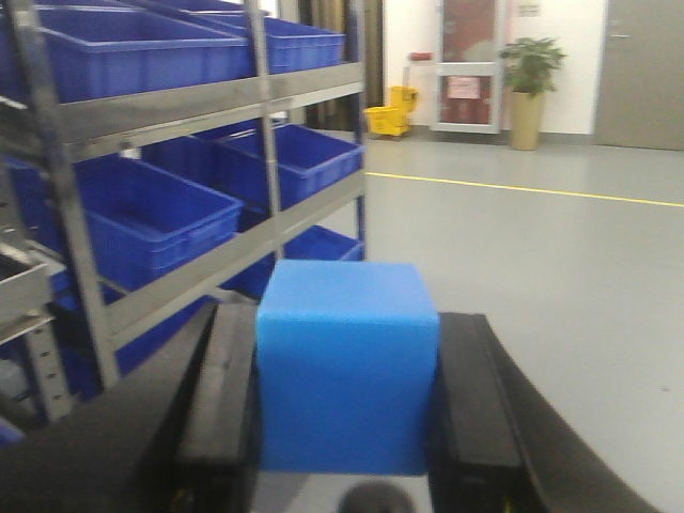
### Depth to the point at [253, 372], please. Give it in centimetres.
The camera is 9.5cm from the point at [253, 372].

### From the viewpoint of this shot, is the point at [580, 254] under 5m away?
Yes.

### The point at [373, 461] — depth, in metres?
The camera is 0.104m from the point at [373, 461].

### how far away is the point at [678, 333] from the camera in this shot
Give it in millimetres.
I'd say 2239mm.

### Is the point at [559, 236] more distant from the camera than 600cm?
No.

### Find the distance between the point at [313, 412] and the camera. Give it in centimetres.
I'd estimate 10.0cm.

